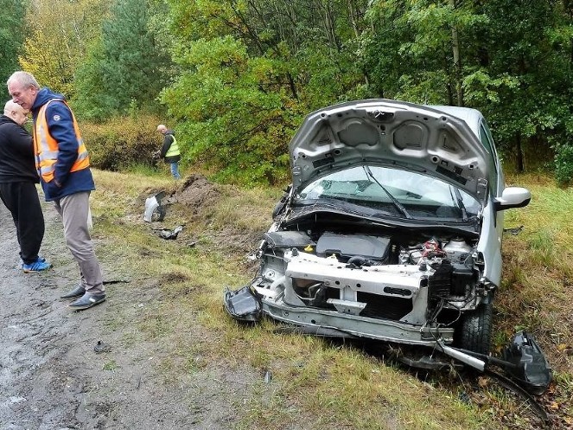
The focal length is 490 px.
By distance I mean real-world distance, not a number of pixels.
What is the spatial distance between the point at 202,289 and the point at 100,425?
78.5 inches

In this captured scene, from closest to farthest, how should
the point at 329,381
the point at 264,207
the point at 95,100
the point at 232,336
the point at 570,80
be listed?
the point at 329,381 < the point at 232,336 < the point at 264,207 < the point at 570,80 < the point at 95,100

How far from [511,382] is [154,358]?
106 inches

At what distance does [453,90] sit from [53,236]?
9.54 meters

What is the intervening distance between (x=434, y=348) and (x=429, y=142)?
179cm

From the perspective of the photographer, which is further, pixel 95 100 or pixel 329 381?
pixel 95 100

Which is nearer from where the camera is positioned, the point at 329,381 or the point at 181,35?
the point at 329,381

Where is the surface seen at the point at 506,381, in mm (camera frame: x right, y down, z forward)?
(1673, 1273, 3769)

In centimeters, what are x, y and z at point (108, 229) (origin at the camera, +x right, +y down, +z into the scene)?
(-270, 22, 727)

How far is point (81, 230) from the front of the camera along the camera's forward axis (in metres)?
4.23

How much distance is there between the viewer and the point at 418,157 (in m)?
4.47

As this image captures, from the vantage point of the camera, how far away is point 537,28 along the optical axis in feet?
34.3

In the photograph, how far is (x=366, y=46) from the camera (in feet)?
40.3

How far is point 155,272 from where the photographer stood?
531 cm

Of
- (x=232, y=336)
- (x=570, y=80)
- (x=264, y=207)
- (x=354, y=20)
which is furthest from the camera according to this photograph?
(x=354, y=20)

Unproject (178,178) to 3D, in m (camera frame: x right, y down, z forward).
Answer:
(-2.99, -1.00, 13.35)

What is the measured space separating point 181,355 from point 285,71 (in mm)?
11387

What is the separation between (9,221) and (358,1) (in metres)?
10.3

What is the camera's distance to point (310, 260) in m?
3.87

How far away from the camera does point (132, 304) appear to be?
450 centimetres

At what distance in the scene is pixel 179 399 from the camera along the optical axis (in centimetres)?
314

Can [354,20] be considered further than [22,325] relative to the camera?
Yes

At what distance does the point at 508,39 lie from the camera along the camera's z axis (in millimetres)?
10840
